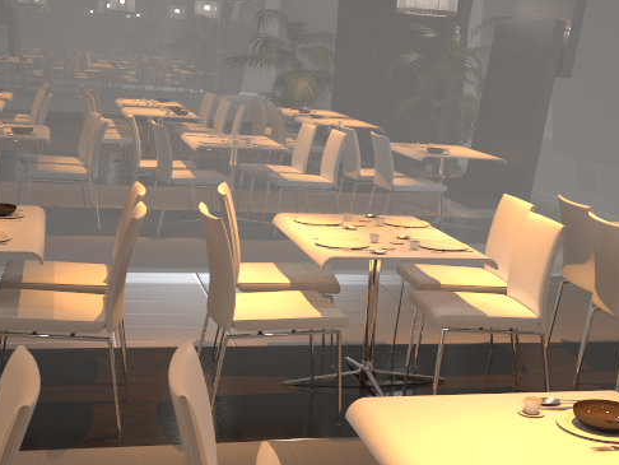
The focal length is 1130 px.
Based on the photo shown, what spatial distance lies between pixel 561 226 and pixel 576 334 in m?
1.82

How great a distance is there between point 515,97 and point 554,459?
5.57 m

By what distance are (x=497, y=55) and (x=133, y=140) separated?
2.54 metres

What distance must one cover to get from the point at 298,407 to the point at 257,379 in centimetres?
44

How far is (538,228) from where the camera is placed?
525cm

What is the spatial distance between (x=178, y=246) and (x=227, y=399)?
2.46 metres

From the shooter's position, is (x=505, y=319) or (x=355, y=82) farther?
(x=355, y=82)

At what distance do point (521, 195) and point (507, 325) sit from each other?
3092 millimetres

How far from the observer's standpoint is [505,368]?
231 inches

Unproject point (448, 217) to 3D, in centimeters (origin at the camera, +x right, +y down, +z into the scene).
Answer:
(97, -10, 787)

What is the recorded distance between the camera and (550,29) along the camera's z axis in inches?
307

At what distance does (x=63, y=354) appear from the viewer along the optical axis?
18.9 feet

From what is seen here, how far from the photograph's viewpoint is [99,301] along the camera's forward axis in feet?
16.1

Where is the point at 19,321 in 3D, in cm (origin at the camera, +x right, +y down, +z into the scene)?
(-110, 33, 455)

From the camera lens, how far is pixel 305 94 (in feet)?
24.6

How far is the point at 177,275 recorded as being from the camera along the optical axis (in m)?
7.70

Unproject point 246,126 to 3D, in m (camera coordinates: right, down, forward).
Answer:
(-0.41, -0.70, 7.46)

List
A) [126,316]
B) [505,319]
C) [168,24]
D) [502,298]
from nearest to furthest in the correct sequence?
[505,319], [502,298], [126,316], [168,24]

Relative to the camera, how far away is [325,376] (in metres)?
5.45

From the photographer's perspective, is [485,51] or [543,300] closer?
[543,300]

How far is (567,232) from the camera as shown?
19.9ft

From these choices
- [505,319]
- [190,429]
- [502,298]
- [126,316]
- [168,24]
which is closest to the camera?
[190,429]

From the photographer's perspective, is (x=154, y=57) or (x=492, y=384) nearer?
(x=492, y=384)
